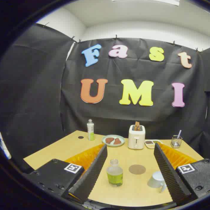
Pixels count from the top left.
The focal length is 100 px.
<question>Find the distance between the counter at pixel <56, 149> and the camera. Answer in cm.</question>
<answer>Close to 56.1 cm.</answer>
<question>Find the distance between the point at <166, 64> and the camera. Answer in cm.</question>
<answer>Close to 82.5 cm.</answer>
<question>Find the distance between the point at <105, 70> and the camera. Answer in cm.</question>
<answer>Close to 103.5 cm.</answer>
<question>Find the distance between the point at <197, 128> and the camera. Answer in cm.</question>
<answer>Close to 66.2 cm.</answer>
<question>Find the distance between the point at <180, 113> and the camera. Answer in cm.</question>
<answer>Close to 75.8 cm.</answer>
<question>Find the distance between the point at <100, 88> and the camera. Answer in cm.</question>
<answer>Close to 103.6 cm.</answer>
